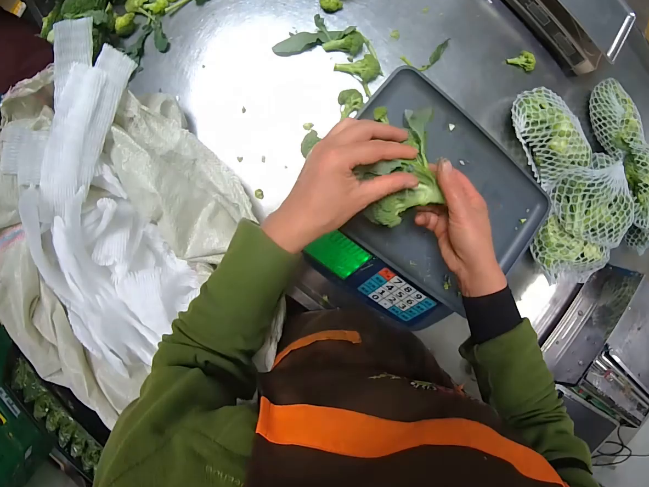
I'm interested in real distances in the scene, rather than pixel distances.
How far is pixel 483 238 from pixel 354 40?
1.294 feet

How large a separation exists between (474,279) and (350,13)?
20.37 inches

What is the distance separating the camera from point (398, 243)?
0.467 meters

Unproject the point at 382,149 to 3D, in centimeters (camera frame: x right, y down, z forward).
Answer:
(5.4, -8.8, 30.5)

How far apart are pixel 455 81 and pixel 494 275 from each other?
1.323 feet

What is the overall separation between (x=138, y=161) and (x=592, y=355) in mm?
874

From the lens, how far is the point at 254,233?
1.103ft

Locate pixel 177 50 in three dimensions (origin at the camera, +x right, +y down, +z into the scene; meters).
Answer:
(-0.297, -0.344, 0.517)

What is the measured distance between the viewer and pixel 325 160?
0.299 meters

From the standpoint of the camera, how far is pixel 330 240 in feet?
1.713

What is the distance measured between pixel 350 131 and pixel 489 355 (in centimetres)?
28.4

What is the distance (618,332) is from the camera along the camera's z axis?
46.5 centimetres

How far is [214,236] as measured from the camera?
480 mm

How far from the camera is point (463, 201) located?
1.094 ft

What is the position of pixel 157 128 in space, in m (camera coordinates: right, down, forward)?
(-0.265, -0.164, 0.453)

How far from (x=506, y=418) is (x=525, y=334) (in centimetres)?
10.9

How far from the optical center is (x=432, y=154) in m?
0.452

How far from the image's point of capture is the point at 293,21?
52.0 centimetres
